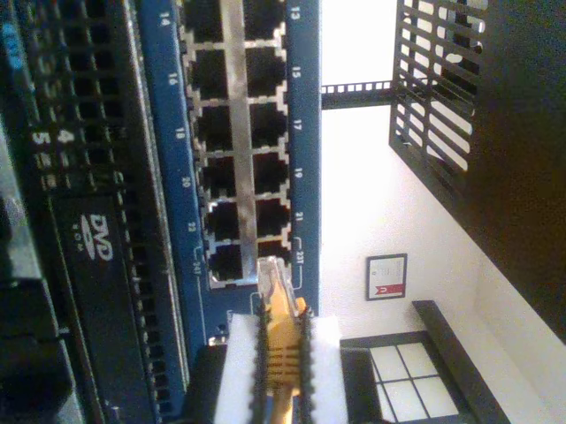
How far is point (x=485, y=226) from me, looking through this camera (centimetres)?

39 centimeters

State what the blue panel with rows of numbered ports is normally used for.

Connecting devices to a network

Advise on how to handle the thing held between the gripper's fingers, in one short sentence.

Grip the plug gently by its body and line it up with the port without bending the clip.

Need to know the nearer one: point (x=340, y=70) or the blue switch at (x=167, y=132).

the blue switch at (x=167, y=132)

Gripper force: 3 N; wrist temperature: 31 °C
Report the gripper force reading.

3 N

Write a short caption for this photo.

Gripper plugging in a network cable

